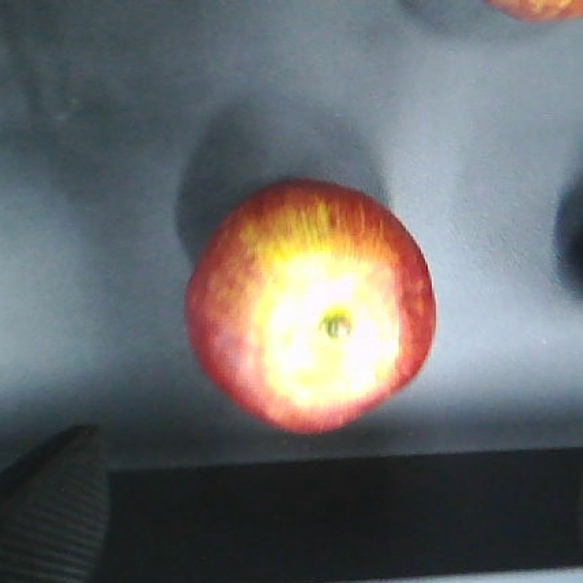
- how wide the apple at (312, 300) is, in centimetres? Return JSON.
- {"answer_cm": 6.7}
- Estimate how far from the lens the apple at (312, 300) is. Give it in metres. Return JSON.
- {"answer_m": 0.169}
